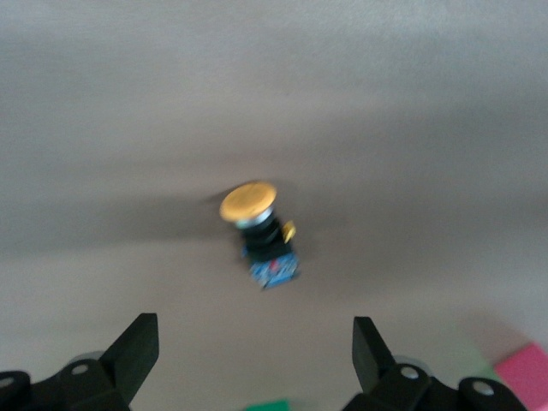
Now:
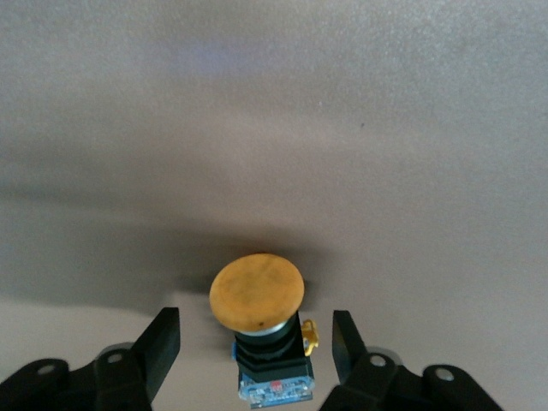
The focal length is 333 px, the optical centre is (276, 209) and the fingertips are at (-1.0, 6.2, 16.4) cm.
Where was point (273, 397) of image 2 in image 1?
[273, 279]
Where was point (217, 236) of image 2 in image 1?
[220, 177]
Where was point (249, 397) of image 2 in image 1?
[258, 280]
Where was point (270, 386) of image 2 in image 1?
[269, 267]
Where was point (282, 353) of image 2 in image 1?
[271, 240]
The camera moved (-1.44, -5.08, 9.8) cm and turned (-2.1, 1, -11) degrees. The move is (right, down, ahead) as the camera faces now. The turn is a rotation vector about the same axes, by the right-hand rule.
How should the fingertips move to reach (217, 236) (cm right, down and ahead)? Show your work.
In image 1: (220, 177)
Lens distortion: small
Corrected for the turn = (220, 177) rotated by (2.1, -1, 11) degrees = (222, 154)
Disparity in y = 154 − 236 = -82 px
Pixels from centre = 154 − 209 = -55 px
Depth = (focal length × move down − pixels from centre × move ahead) / disparity = (333 × (-5.08) − (-55) × 9.8) / (-82) = (-1691.64 − (-539)) / (-82) = -1152.64 / (-82) = 14.1 cm
Right of the camera = (x − centre x) × depth / focal length = (217 − 276) × 14.1 / 333 = -2.5 cm
Down from the camera = (y − centre y) × depth / focal length = (236 − 209) × 14.1 / 333 = 1.1 cm
From the fingertips = (right, down, depth) − fingertips = (-2.5, 1.1, 14.1) − (-1.0, 6.2, 16.4) = (-1.5, -5.1, -2.3) cm
Is that point where the fingertips would close? no
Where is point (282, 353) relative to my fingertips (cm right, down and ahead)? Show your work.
In image 1: (271, 240)
Lens distortion: small
Corrected for the turn = (271, 240) rotated by (2.1, -1, 11) degrees = (261, 226)
Disparity in y = 226 − 353 = -127 px
Pixels from centre = 226 − 209 = 17 px
Depth = (focal length × move down − pixels from centre × move ahead) / disparity = (333 × (-5.08) − 17 × 9.8) / (-127) = (-1691.64 − 166.6) / (-127) = -1858.24 / (-127) = 14.6 cm
Right of the camera = (x − centre x) × depth / focal length = (282 − 276) × 14.6 / 333 = 0.3 cm
Down from the camera = (y − centre y) × depth / focal length = (353 − 209) × 14.6 / 333 = 6.3 cm
From the fingertips = (right, down, depth) − fingertips = (0.3, 6.3, 14.6) − (-1.0, 6.2, 16.4) = (1.3, 0.1, -1.8) cm
Is that point where the fingertips would close? yes
